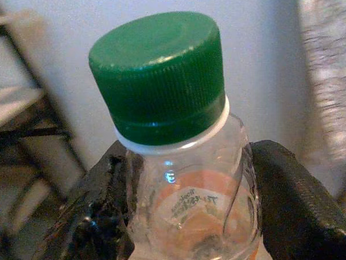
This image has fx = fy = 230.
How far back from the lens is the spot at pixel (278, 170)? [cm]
7.1 centimetres
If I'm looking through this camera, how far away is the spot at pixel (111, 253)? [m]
0.067 metres
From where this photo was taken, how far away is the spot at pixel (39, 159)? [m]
0.879 metres
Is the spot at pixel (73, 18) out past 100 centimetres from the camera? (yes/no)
No
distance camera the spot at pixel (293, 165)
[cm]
7.1 centimetres
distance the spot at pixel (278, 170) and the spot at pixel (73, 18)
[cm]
67.4 centimetres
